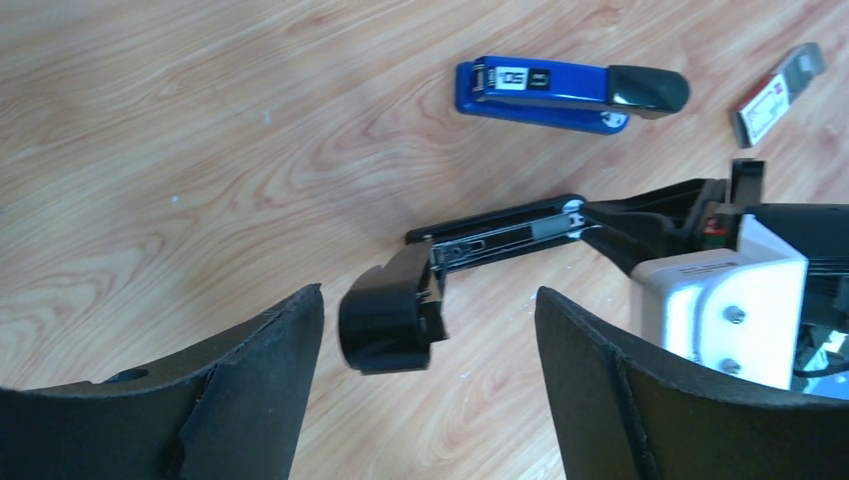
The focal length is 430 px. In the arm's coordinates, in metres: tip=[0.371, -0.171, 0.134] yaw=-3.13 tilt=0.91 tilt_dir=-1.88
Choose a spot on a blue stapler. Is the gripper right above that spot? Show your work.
Blue stapler: at (544, 92)
Going straight down, the gripper lands at: (349, 262)
Offset right in the image ≈ 0.109 m
Offset up in the image ≈ 0.106 m
Image right, in the arm's axes = (cos(yaw), sin(yaw)) = (cos(-3.13), sin(-3.13)) = (-1.000, -0.012)
Image up, in the arm's axes = (-sin(yaw), cos(yaw)) = (0.012, -1.000)
Move = offset right * image right + offset up * image up = 0.109 * (-1.000, -0.012) + 0.106 * (0.012, -1.000) = (-0.108, -0.107) m
Goal = tip + move = (0.371, -0.171) + (-0.108, -0.107) = (0.263, -0.278) m
Distance to move = sqrt((-0.108)^2 + (-0.107)^2) = 0.152 m
Lined up (within 0.02 m)? 0.152 >= 0.02, so no
